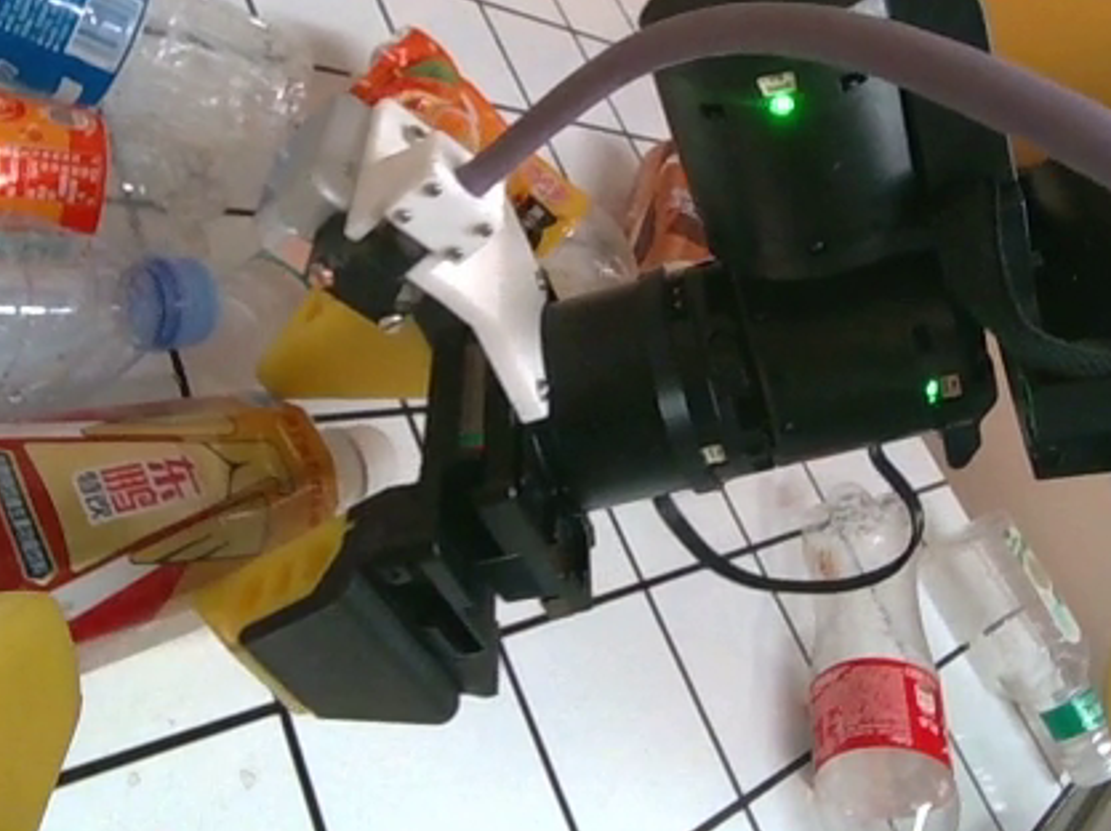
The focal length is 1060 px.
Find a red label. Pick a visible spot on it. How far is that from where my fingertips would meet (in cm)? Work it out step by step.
Where the fingertips would meet: pixel (591, 647), depth ~ 9.4 cm
Red label: pixel (875, 704), depth ~ 47.6 cm
Forward = object depth - fingertip depth = 47.6 - 9.4 = 38.2 cm
Right of the fingertips ~ 13.5 cm
Down from the fingertips ~ 16.6 cm
Straight-line distance = sqrt(forward**2 + right**2 + down**2) = sqrt(38.2**2 + 13.5**2 + 16.6**2) = 43.8 cm
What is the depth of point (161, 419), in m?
0.300
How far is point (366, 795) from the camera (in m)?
0.340
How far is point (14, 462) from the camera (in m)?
0.258
